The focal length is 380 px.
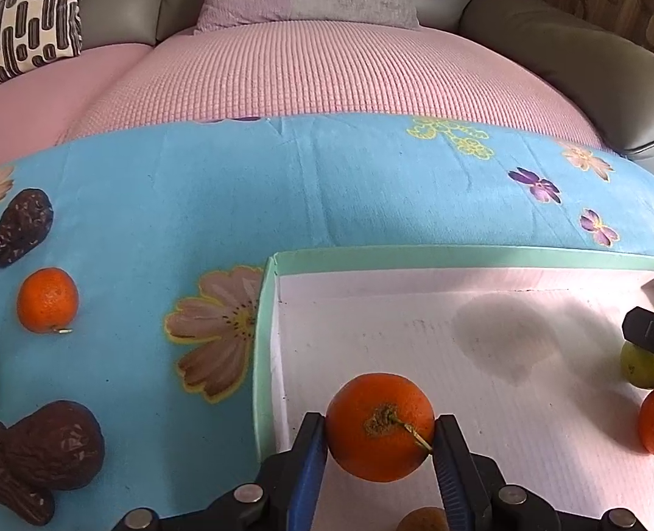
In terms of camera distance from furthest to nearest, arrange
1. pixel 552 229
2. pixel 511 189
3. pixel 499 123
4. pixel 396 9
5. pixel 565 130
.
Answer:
1. pixel 396 9
2. pixel 565 130
3. pixel 499 123
4. pixel 511 189
5. pixel 552 229

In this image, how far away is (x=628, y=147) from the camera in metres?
0.406

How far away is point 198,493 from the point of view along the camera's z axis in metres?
0.114

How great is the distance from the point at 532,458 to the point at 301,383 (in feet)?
0.342

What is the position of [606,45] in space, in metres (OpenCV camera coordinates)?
(0.467, -0.427, 0.444)

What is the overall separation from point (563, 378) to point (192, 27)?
0.856 metres

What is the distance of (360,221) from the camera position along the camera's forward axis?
217 millimetres

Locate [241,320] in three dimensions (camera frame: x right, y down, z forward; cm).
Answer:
(-4.0, 2.4, 16.9)

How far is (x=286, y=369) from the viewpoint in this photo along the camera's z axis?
0.150 meters

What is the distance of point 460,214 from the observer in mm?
229

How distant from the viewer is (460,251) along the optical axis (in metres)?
0.166

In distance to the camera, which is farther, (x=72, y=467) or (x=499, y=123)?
(x=499, y=123)

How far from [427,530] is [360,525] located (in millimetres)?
29

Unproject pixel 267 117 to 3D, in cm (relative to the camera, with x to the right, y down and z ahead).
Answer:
(-5.3, -12.8, 30.2)

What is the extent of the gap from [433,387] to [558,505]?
0.078 m

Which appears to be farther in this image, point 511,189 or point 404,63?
point 404,63

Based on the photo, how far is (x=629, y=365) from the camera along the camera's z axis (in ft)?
0.466

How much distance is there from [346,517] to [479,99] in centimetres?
44.5

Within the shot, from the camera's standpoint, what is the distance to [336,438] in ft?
0.336

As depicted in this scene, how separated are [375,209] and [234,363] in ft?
0.409

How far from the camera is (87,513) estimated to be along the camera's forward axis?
0.101m

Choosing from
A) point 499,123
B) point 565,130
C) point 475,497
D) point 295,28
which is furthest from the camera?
point 295,28

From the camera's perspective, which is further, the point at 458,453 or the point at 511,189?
the point at 511,189
